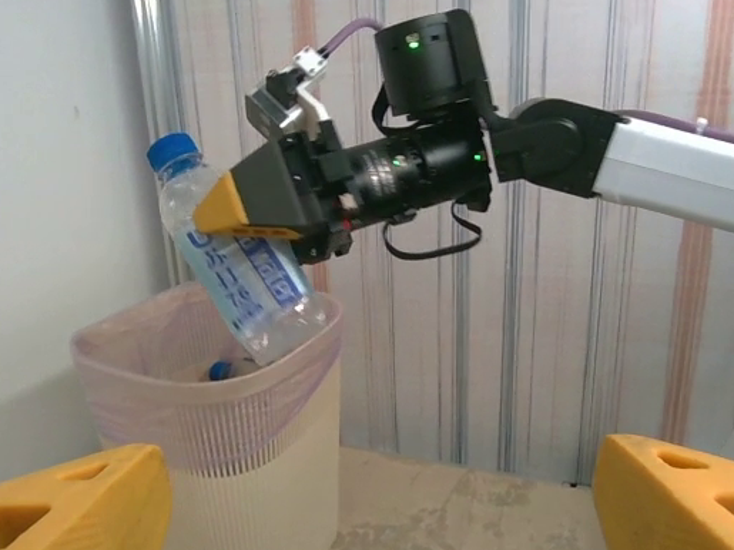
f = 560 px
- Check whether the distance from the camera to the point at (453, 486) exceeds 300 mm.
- Yes.
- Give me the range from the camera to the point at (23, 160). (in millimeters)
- Around 737 mm.
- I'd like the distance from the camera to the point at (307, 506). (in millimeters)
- Close to 598 mm.
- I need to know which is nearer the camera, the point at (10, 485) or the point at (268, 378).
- I'd say the point at (10, 485).
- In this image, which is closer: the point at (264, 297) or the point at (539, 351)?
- Pretty sure it's the point at (264, 297).
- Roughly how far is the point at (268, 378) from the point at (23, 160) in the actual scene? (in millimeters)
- That's roughly 507 mm.
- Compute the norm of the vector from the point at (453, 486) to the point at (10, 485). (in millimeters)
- Close to 772 mm.
